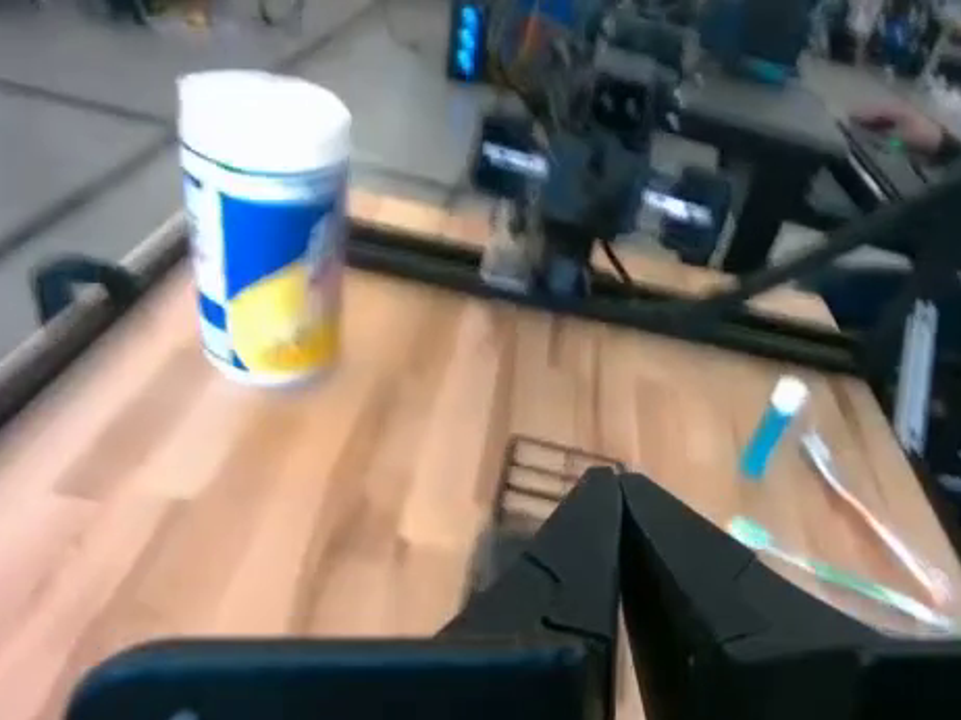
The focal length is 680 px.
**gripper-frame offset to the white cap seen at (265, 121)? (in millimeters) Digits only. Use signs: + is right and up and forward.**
-196, 65, 360

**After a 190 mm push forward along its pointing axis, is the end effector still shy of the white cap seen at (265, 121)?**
Yes

